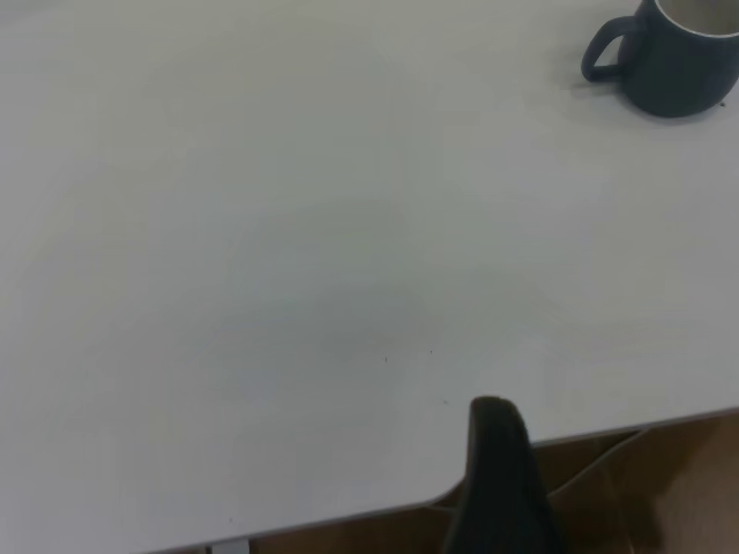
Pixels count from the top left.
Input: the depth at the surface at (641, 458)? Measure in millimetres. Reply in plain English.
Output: Its depth is about 1343 millimetres.
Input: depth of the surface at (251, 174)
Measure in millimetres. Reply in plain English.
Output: 558 millimetres, roughly.
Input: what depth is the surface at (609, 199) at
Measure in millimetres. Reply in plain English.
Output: Its depth is about 546 millimetres.
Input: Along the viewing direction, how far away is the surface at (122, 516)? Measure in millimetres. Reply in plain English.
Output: Approximately 449 millimetres.
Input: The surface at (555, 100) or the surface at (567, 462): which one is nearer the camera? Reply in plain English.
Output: The closer one is the surface at (555, 100).
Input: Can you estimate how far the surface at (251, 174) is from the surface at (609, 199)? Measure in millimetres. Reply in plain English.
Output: That's roughly 279 millimetres.
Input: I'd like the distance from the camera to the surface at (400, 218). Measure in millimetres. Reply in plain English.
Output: Estimated at 541 millimetres.
